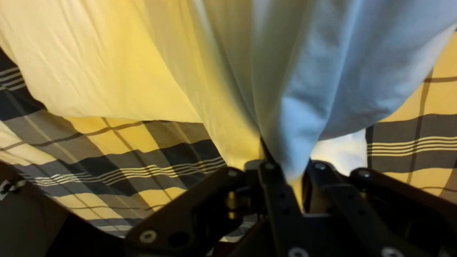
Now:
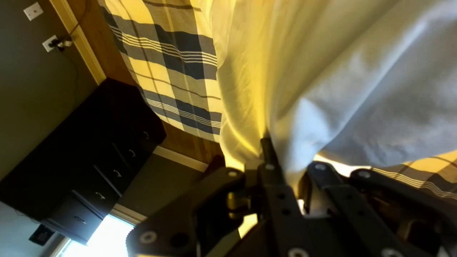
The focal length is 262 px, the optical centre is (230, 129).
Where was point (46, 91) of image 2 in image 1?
[10, 242]
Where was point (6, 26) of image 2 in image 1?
out of view
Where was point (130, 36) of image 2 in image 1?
[41, 178]
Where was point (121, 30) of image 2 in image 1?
[30, 176]
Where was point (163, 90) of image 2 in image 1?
[106, 215]
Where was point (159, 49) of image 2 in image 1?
[76, 180]
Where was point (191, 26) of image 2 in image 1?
[92, 150]
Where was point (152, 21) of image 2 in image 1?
[52, 159]
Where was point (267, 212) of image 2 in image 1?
on the gripper
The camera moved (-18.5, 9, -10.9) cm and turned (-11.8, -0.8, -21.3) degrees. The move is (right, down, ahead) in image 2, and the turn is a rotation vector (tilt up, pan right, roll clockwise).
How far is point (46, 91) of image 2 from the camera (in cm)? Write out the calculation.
In image 1: (10, 242)
Lens distortion: small
Without the rotation = (10, 242) rotated by (11.8, 0.8, 21.3) degrees = (8, 102)
Parallax in x = 8 - 46 = -38 px
Pixels from centre = 8 - 230 = -222 px
Depth = (focal length * move right - pixels from centre * move ahead) / parallax = (262 * (-18.5) - (-222) * (-10.9)) / (-38) = (-4847 - 2419.8) / (-38) = -7266.8 / (-38) = 191.2 cm
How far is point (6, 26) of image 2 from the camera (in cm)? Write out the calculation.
In image 1: out of view, so can't triangulate
Depth by eye ≈ 154.9 cm
